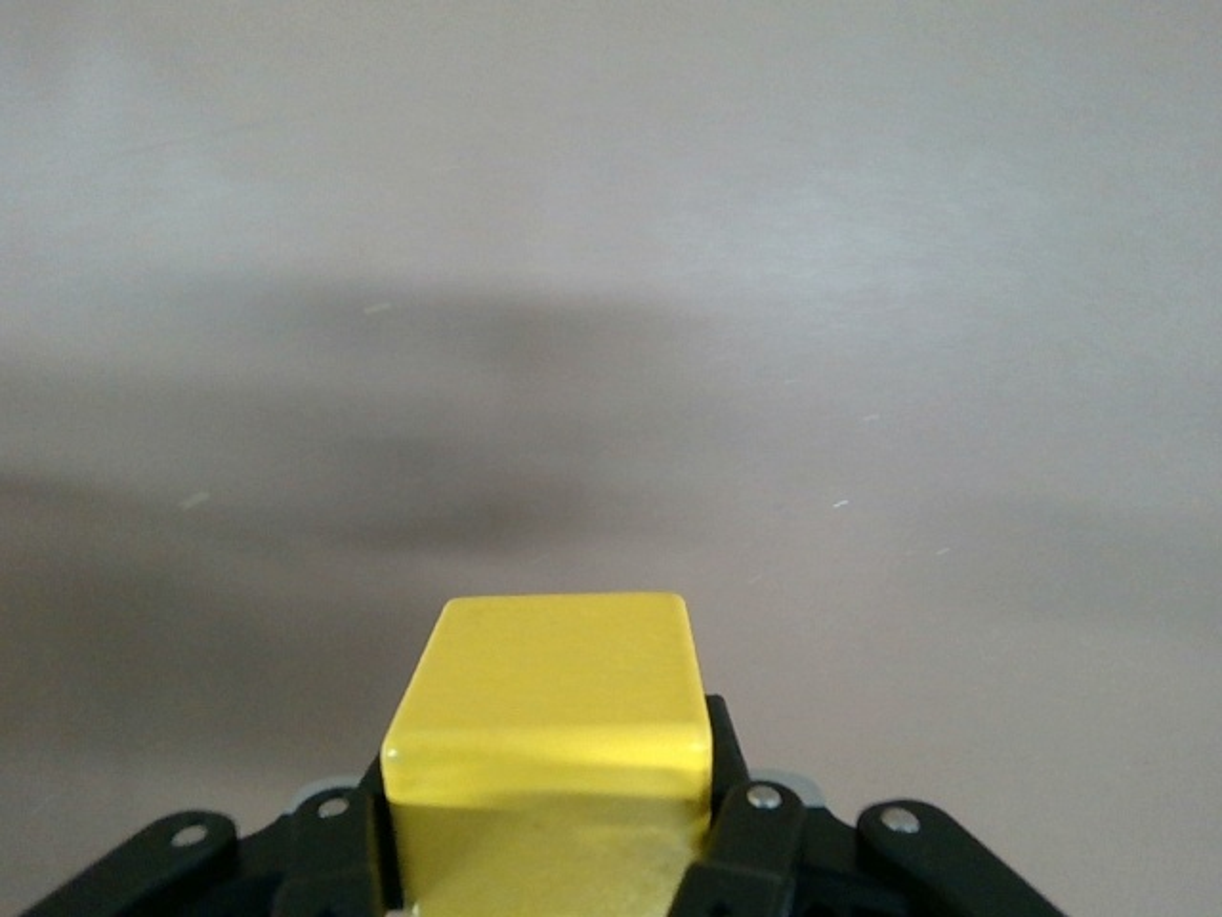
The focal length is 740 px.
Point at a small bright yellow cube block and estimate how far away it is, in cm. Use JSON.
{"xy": [548, 744], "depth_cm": 11.8}
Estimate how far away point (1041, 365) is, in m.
0.35
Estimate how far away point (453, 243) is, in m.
0.36
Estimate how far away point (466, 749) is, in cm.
11.8
